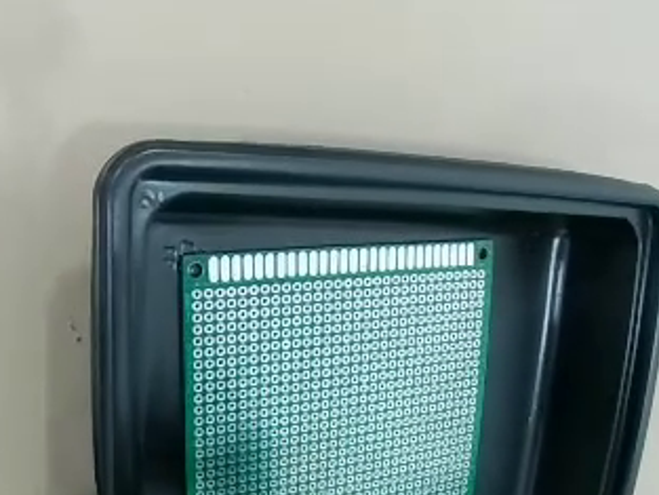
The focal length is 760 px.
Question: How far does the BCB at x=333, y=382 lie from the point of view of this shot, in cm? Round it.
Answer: Somewhere near 17 centimetres.

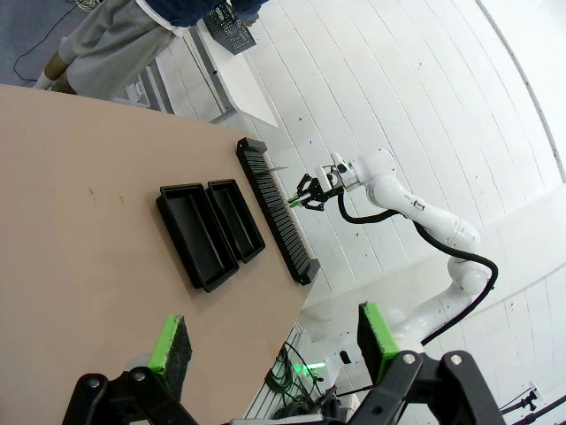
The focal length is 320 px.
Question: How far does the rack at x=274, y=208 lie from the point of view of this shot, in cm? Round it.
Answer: Somewhere near 99 centimetres.

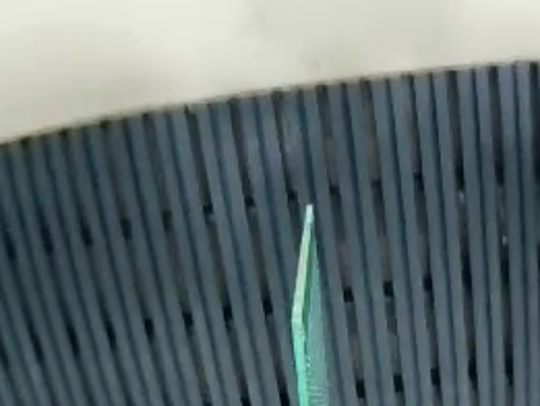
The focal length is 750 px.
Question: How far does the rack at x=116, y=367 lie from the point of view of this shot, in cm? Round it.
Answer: Somewhere near 29 centimetres.

